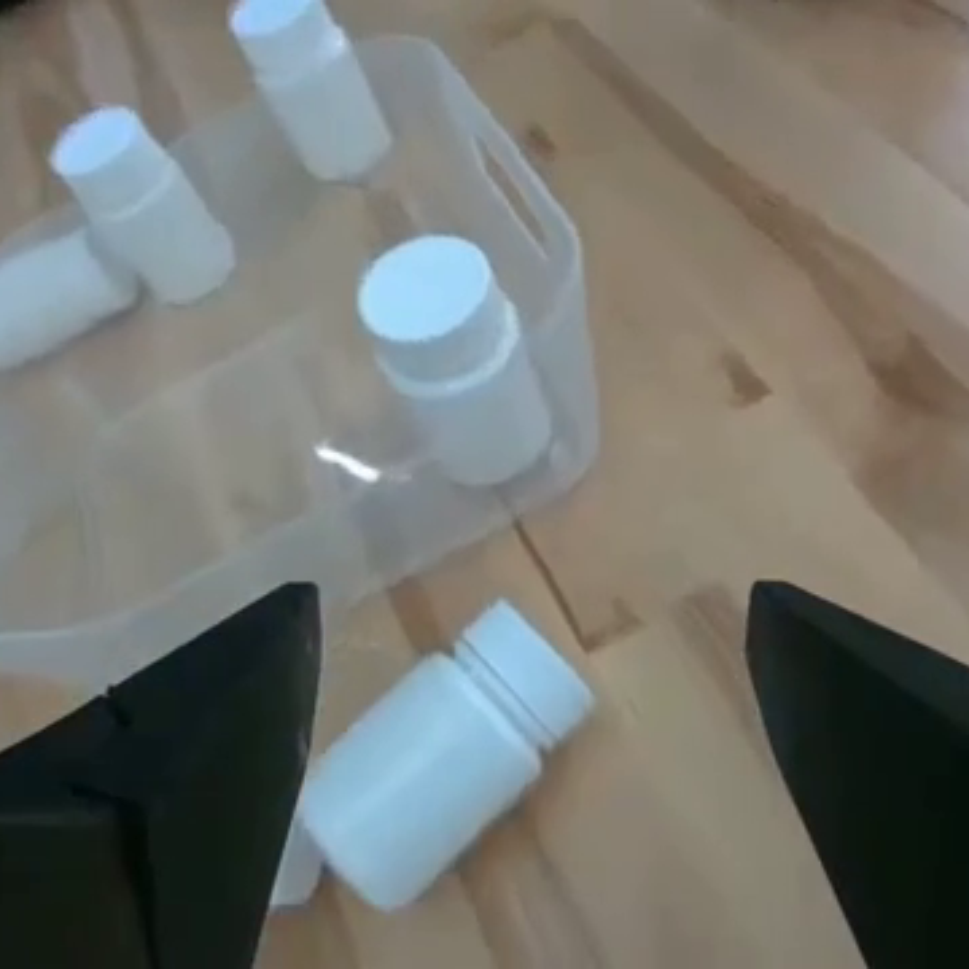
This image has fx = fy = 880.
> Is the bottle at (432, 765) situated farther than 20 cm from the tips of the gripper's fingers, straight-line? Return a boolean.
false
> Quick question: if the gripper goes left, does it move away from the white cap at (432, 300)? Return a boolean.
false
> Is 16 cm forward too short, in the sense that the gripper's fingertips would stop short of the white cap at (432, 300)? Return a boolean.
false
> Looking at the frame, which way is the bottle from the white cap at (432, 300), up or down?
down
